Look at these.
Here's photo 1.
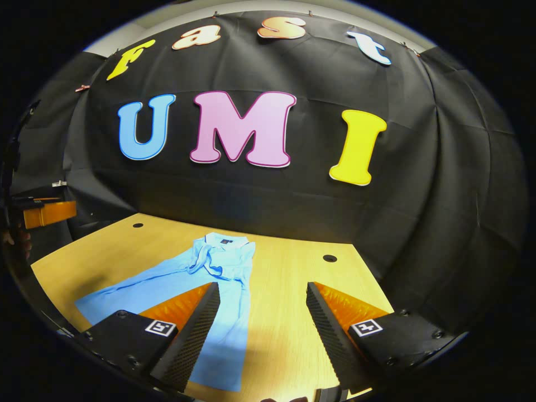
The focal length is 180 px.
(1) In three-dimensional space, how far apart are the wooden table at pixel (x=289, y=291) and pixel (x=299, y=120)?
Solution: Approximately 55.6 cm
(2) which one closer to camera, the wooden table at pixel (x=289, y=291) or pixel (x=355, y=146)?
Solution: The wooden table at pixel (x=289, y=291)
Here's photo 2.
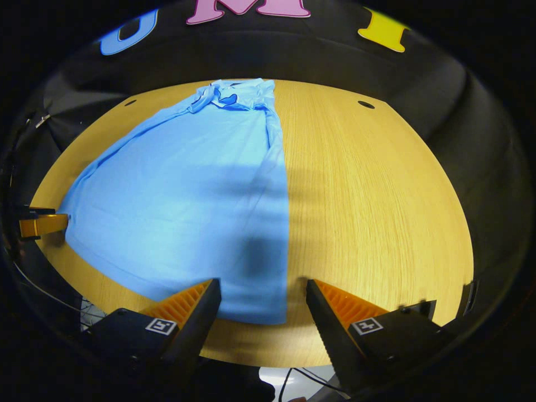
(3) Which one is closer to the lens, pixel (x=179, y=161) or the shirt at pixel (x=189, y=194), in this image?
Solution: The shirt at pixel (x=189, y=194)
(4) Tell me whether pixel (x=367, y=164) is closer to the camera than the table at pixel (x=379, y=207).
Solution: No
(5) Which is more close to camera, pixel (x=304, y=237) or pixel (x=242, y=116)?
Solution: Pixel (x=304, y=237)
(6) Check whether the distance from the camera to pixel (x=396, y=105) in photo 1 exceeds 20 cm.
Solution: Yes
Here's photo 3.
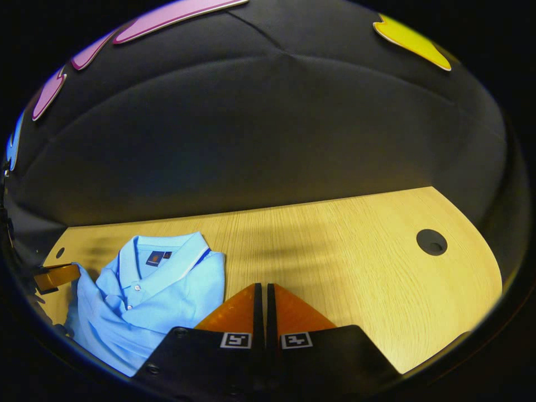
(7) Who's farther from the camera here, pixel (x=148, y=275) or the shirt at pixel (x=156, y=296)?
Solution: Pixel (x=148, y=275)
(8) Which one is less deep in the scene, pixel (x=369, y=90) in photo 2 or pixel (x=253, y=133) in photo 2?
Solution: Pixel (x=253, y=133) in photo 2
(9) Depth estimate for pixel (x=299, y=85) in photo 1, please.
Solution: Approximately 46.6 cm
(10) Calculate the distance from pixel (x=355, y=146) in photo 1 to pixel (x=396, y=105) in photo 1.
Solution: Approximately 27.3 cm
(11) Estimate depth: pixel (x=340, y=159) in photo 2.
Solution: Approximately 22.6 cm
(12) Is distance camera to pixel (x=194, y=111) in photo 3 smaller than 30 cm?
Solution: Yes
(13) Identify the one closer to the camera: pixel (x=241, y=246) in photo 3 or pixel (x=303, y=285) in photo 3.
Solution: Pixel (x=303, y=285) in photo 3
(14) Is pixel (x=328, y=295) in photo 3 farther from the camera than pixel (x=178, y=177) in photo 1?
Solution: No
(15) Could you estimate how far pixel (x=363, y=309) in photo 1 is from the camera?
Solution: Approximately 8.3 cm
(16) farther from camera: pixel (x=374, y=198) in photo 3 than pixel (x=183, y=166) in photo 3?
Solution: Yes
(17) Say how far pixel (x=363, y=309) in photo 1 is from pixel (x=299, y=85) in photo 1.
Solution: Approximately 63.3 cm
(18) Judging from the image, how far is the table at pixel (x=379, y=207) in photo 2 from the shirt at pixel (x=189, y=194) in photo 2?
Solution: Approximately 21.5 cm
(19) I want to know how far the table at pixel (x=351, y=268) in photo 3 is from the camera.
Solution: Approximately 17.4 cm
